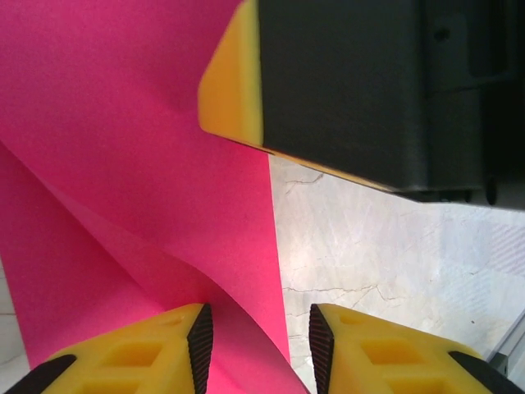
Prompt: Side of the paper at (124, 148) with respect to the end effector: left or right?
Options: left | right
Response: left

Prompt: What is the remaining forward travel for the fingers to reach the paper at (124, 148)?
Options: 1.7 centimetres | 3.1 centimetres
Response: 3.1 centimetres

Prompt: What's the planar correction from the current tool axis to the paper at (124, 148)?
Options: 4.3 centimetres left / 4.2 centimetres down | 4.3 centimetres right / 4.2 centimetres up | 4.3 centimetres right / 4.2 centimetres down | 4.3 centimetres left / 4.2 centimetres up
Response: 4.3 centimetres left / 4.2 centimetres up

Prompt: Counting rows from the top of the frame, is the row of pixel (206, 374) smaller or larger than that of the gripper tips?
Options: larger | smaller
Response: larger

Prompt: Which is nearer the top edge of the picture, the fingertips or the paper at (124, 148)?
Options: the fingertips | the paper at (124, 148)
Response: the paper at (124, 148)

